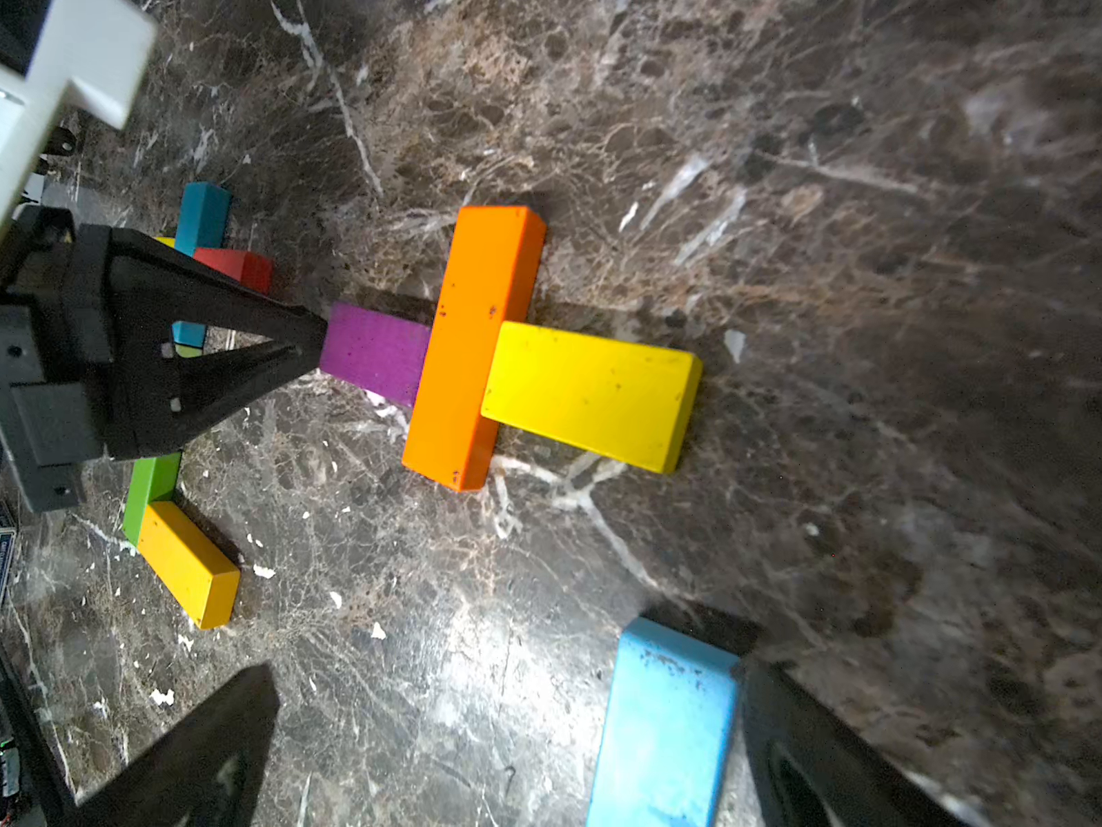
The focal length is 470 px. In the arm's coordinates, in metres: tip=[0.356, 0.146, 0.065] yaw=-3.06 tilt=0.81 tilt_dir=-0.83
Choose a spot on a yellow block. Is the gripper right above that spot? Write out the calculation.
Yellow block: at (588, 393)
Where the gripper would land: (598, 628)
Gap right in the picture ≈ 0.005 m, after correcting for the viewing angle (in raw pixels, the point is left of the landing spot)
Gap up in the picture ≈ 0.064 m
Picture right, in the arm's axes = (cos(yaw), sin(yaw)) = (cos(-3.06), sin(-3.06)) = (-0.997, -0.082)
Picture up, in the arm's axes = (-sin(yaw), cos(yaw)) = (0.082, -0.997)
Move = gap right · picture right + gap up · picture up = 0.005 · (-0.997, -0.082) + 0.064 · (0.082, -0.997) = (0.000, -0.064) m
Target = tip + move = (0.356, 0.146) + (0.000, -0.064) = (0.356, 0.082) m
Distance to move = √(0.000² + (-0.064)²) = 0.064 m
Lined up (within 0.02 m)? 0.064 ≥ 0.02, so no
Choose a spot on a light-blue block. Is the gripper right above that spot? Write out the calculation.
Light-blue block: at (668, 722)
Where the gripper would land: (598, 628)
Gap right in the picture ≈ 0.023 m
Gap up in the picture ≈ -0.014 m
Picture right, in the arm's axes = (cos(yaw), sin(yaw)) = (cos(-3.06), sin(-3.06)) = (-0.997, -0.082)
Picture up, in the arm's axes = (-sin(yaw), cos(yaw)) = (0.082, -0.997)
Move = gap right · picture right + gap up · picture up = 0.023 · (-0.997, -0.082) + (-0.014) · (0.082, -0.997) = (-0.024, 0.012) m
Target = tip + move = (0.356, 0.146) + (-0.024, 0.012) = (0.332, 0.158) m
Distance to move = √((-0.024)² + 0.012²) = 0.027 m
Lined up (within 0.02 m)? 0.027 ≥ 0.02, so no
